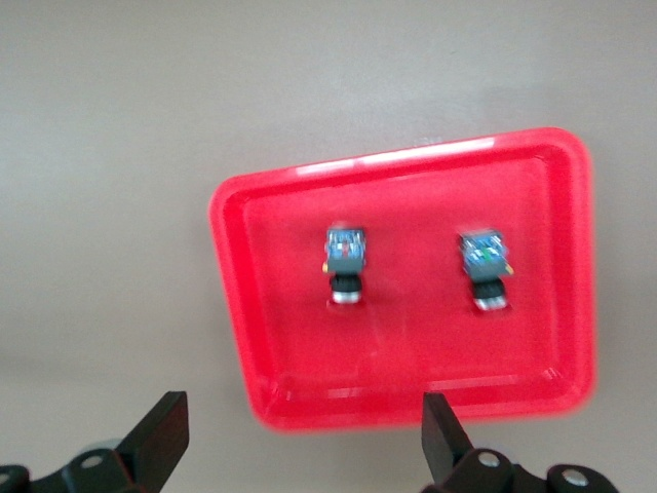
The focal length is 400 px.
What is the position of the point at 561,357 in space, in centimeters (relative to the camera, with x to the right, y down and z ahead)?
(22.2, 10.4, 38.2)

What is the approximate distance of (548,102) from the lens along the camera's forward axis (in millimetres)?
341

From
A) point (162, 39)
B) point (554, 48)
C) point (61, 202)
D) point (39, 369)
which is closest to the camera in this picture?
point (554, 48)

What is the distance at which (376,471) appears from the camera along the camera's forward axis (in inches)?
17.21

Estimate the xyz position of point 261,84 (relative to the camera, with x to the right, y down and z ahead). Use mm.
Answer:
(-65, -152, 363)

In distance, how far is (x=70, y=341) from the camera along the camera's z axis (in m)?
0.443

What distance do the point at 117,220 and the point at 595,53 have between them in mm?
467

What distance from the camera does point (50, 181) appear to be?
1.330 feet

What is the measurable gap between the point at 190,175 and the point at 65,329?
0.765 feet

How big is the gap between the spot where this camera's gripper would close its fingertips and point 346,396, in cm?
27.0

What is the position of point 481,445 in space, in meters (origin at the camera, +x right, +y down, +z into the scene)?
(0.159, 0.205, 0.416)

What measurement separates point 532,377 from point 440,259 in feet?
0.500

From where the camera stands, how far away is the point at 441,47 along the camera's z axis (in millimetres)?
341

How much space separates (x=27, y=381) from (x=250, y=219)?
34.0 cm

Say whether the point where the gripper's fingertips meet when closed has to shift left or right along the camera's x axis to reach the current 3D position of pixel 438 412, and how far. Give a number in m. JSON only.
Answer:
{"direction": "right", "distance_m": 0.046}

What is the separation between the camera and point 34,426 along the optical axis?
47.3 centimetres

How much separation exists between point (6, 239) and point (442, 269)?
46.0 cm

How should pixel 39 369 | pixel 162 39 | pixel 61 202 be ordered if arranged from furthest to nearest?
pixel 39 369, pixel 61 202, pixel 162 39

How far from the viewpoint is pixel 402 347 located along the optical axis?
1.320 feet

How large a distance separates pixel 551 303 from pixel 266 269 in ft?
0.912

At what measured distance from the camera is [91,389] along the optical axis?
0.454 meters

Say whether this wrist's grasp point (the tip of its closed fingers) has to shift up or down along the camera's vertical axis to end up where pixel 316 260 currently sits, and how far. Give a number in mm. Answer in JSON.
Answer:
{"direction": "up", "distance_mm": 53}

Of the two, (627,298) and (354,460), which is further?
(354,460)

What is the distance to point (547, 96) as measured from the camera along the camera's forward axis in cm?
34.0

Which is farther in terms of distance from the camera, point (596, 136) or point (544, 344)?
point (544, 344)

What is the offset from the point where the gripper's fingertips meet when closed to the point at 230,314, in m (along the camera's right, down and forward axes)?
(-0.087, -0.001, 0.220)

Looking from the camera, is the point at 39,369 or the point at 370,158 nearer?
the point at 370,158
